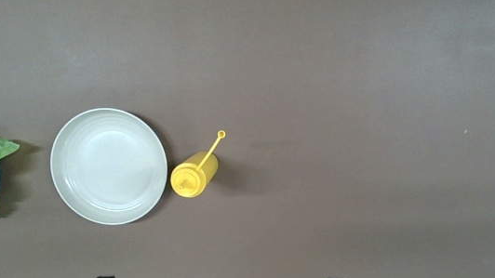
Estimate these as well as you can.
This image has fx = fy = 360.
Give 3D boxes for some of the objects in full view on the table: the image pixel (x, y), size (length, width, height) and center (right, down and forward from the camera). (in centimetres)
yellow condiment bottle: [190, 178]; [9.6, 4.5, 14.9]; [-5.4, 3.0, 53.7] cm
white plate: [108, 165]; [19.3, 19.3, 1.9]; [-23.2, 4.7, 61.0] cm

